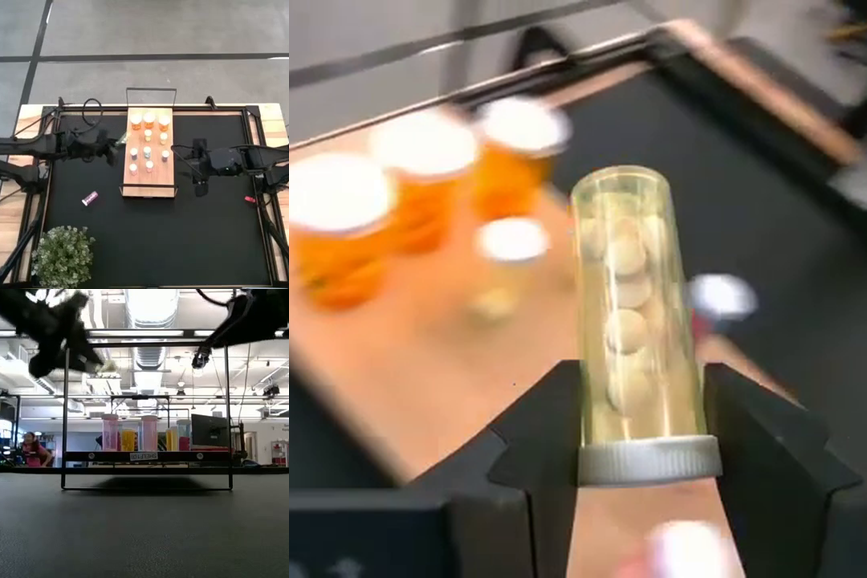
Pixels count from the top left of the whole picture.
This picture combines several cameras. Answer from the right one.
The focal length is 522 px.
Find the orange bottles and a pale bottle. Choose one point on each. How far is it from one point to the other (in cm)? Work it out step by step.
Orange bottles: at (346, 226), depth ≈ 22.2 cm
Pale bottle: at (631, 329), depth ≈ 9.4 cm
Gap across the image ≈ 11.9 cm
Depth gap = 22.2 - 9.4 = 12.8 cm
Total distance = √(gap across the image² + depth gap²) = √(11.9² + 12.8²) = 17.5 cm
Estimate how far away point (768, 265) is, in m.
0.488
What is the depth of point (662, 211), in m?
0.107
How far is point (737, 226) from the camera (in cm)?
50.7
